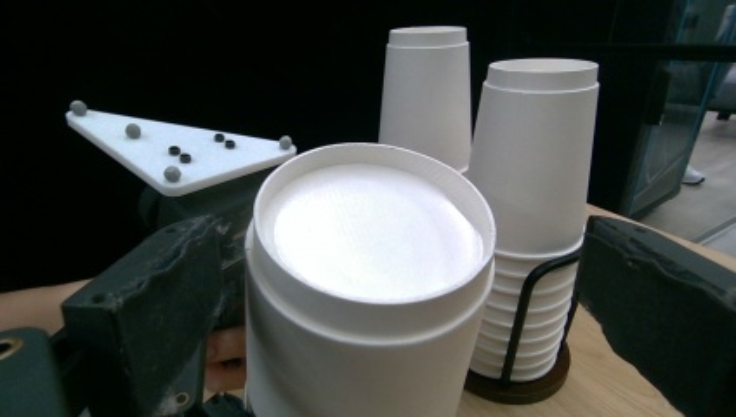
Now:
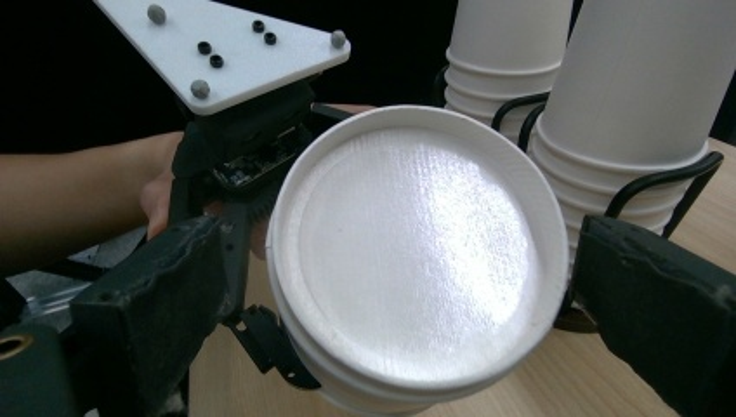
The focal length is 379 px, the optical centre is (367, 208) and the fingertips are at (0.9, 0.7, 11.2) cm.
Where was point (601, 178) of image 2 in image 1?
[512, 266]
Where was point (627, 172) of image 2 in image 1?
[531, 261]
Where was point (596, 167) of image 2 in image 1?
[506, 258]
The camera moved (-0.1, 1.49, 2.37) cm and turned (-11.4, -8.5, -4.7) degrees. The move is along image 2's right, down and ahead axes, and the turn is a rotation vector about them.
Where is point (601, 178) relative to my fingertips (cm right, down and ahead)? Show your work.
Match in image 1: (512, 266)
Lens distortion: small
With the camera's turn undone = (512, 266) rotated by (11.4, 8.5, 4.7) degrees = (576, 206)
Shift in y = 206 - 178 = 28 px
Pixels from centre = 206 - 208 = -2 px
Depth = (focal length * move down - pixels from centre * move ahead) / shift = (379 * 1.49 - (-2) * 2.37) / 28 = (564.71 - (-4.74)) / 28 = 569.45 / 28 = 20.3 cm
Right of the camera = (x - centre x) * depth / focal length = (601 - 367) * 20.3 / 379 = 12.5 cm
Down from the camera = (y - centre y) * depth / focal length = (178 - 208) * 20.3 / 379 = -1.6 cm
From the fingertips = (right, down, depth) - fingertips = (12.5, -1.6, 20.3) - (0.9, 0.7, 11.2) = (11.6, -2.3, 9.1) cm
If I closed now, would that point be between the fingertips? no
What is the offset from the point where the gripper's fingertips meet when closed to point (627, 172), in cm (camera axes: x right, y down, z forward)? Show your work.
Match in image 1: (531, 261)
Lens distortion: small
With the camera's turn undone = (531, 261) rotated by (11.4, 8.5, 4.7) degrees = (598, 203)
Shift in y = 203 - 172 = 31 px
Pixels from centre = 203 - 208 = -5 px
Depth = (focal length * move down - pixels from centre * move ahead) / shift = (379 * 1.49 - (-5) * 2.37) / 31 = (564.71 - (-11.85)) / 31 = 576.56 / 31 = 18.6 cm
Right of the camera ≈ 12.9 cm
Down from the camera ≈ -1.7 cm
From the fingertips = (right, down, depth) - fingertips = (12.9, -1.7, 18.6) - (0.9, 0.7, 11.2) = (12.0, -2.4, 7.4) cm
If I closed now, would that point be between the fingertips? no
